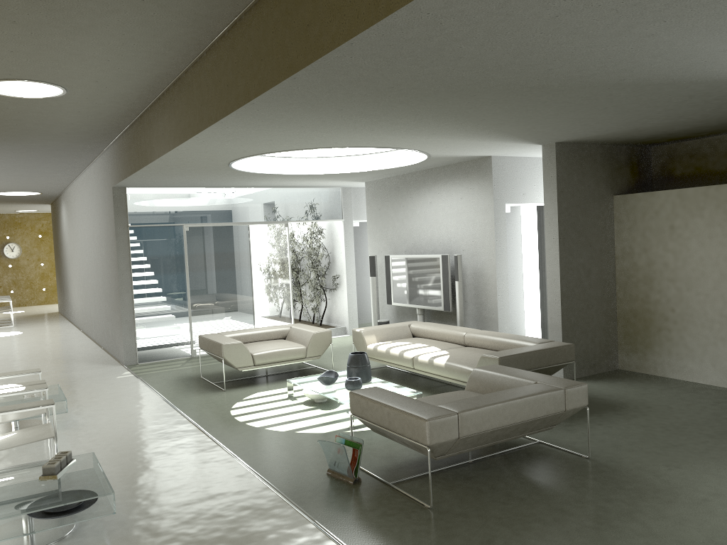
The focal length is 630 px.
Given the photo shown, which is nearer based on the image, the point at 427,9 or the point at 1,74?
the point at 427,9

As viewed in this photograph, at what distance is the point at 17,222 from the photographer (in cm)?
2201

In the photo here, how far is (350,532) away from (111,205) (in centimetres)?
739

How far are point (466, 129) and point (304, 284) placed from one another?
710 cm

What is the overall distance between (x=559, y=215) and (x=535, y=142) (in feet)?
2.83

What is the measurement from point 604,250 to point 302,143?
12.5 feet

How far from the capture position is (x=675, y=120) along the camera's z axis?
5.96 meters

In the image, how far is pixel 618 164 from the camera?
7.58 meters

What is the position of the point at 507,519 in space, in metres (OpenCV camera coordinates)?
(0.86, 1.48, 3.77)

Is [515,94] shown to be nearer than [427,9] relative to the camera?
No

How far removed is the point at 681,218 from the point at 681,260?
0.46 meters

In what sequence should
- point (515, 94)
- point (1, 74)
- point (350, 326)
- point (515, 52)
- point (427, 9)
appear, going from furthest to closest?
point (350, 326)
point (1, 74)
point (515, 94)
point (515, 52)
point (427, 9)

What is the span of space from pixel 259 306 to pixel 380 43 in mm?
7801

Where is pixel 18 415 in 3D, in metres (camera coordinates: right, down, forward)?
(-2.95, 1.22, 5.38)

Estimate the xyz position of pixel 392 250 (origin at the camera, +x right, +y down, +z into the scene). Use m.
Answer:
(0.46, -0.36, 10.06)

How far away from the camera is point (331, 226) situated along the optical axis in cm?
1182

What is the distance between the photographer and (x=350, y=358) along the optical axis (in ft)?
22.0

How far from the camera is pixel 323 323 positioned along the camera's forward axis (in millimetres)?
12364

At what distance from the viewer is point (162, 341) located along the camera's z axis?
981 centimetres

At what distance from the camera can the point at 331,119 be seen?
201 inches

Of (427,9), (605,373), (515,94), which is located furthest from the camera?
(605,373)

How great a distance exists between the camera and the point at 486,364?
5.95 metres

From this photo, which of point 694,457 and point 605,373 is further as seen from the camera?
point 605,373
